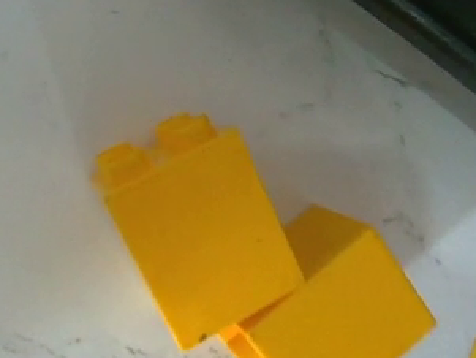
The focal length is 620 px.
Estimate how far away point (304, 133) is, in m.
0.168
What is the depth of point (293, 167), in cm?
16.8
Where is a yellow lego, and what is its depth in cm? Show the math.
Pixel: (193, 213)
Opposite edges: (133, 256), (264, 190)
Apparent size = sqrt((264 - 133)^2 + (256 - 190)^2) = 147 px
Actual size ≈ 3.1 cm
Depth = focal length * actual size / apparent size = 620 * 3.1 / 147 = 13.1 cm
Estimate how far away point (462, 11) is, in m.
0.138
